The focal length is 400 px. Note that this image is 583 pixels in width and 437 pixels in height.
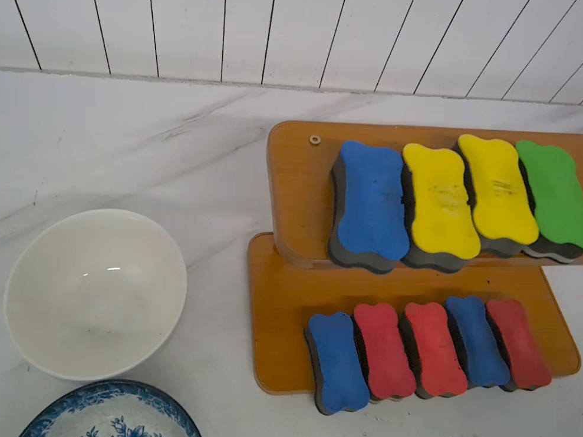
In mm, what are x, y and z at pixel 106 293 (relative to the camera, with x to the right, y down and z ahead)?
(-149, 57, 305)

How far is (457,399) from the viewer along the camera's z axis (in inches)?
13.29

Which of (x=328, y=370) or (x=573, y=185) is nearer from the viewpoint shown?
(x=573, y=185)

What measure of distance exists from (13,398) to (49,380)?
2.5 cm

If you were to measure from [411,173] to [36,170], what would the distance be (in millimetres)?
336

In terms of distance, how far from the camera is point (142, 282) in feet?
1.00

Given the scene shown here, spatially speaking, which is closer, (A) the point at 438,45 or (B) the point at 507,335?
(B) the point at 507,335

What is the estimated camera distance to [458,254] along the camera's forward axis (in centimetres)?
21.2

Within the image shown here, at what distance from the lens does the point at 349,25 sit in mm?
467

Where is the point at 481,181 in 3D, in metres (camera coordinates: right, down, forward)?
(0.107, -0.019, 0.239)

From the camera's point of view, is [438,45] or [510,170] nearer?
[510,170]

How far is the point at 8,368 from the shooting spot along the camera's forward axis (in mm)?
271

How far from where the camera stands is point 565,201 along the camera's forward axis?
244 millimetres

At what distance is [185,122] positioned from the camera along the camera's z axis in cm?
42.7

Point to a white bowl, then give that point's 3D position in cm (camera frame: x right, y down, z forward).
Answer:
(94, 290), at (-16.0, 5.5, 30.4)

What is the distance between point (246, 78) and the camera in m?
0.50

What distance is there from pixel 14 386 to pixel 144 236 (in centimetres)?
13.8

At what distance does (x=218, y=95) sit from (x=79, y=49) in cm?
16.6
